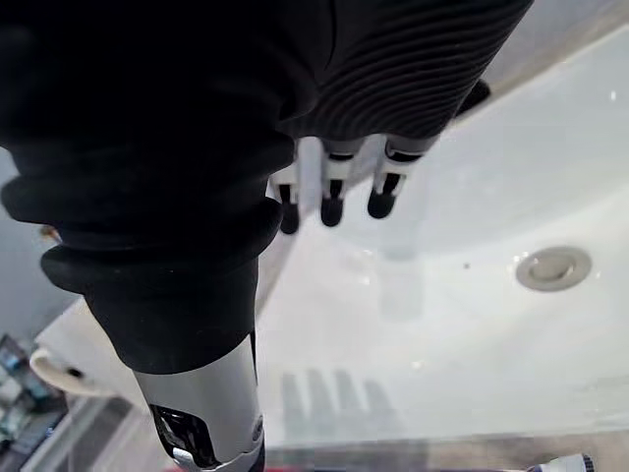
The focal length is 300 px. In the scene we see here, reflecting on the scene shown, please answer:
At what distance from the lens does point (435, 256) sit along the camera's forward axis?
0.37 meters

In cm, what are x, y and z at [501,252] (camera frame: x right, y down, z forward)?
(21.4, 0.5, 32.5)

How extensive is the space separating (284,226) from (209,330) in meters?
0.09

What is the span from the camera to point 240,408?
8.0cm

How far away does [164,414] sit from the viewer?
0.07 meters

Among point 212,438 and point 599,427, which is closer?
point 212,438

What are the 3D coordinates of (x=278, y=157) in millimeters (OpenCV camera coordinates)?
(-6, -18, 57)

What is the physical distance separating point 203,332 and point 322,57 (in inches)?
2.31

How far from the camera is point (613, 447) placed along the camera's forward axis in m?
0.14

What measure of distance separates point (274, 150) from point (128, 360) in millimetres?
58

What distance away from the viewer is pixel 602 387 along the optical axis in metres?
0.17

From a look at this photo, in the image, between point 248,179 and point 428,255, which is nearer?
point 248,179

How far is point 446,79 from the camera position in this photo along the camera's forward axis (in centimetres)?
6.4

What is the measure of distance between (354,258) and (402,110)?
1.174 ft

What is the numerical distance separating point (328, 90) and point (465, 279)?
326 millimetres

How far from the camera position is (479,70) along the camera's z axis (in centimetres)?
6.5

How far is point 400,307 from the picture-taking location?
35.1 centimetres

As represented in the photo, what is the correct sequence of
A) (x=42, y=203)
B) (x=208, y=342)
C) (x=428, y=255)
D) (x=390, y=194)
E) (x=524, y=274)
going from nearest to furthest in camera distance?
(x=42, y=203) < (x=208, y=342) < (x=390, y=194) < (x=524, y=274) < (x=428, y=255)

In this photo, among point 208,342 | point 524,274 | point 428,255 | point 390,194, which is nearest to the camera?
point 208,342

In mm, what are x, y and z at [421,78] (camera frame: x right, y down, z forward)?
(24, -36, 62)

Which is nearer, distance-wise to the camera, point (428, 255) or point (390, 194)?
point (390, 194)

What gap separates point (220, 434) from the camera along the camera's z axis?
0.258ft
